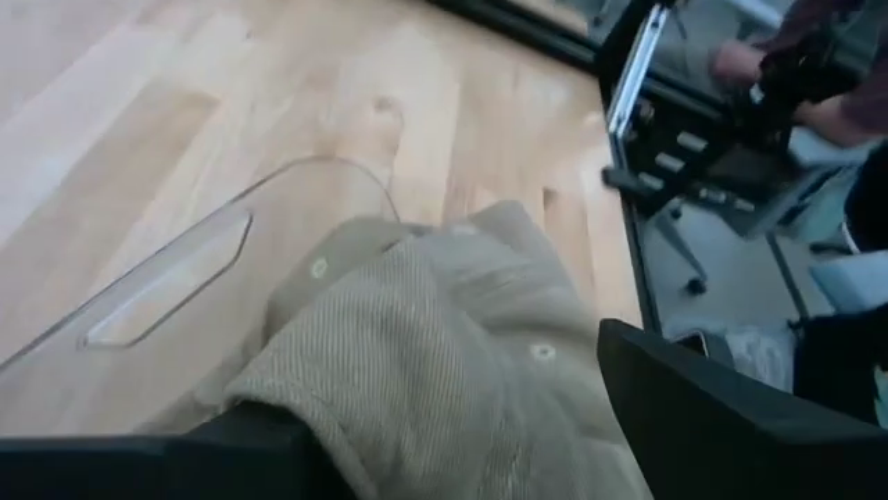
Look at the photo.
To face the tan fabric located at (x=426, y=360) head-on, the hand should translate 1.5 centimetres left and 0.2 centimetres down.
